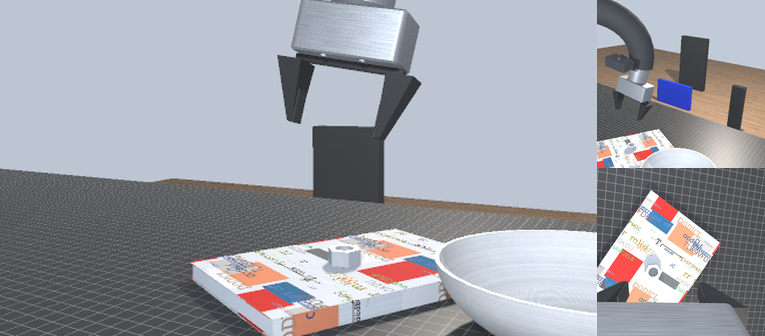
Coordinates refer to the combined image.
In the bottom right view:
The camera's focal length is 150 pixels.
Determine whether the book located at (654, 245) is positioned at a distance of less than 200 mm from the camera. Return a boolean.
false
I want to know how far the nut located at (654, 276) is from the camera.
257 mm.
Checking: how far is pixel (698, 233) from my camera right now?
Estimated at 278 mm.
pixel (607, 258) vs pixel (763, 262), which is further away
Looks like pixel (763, 262).
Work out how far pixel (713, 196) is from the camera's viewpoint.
Maybe 294 mm.
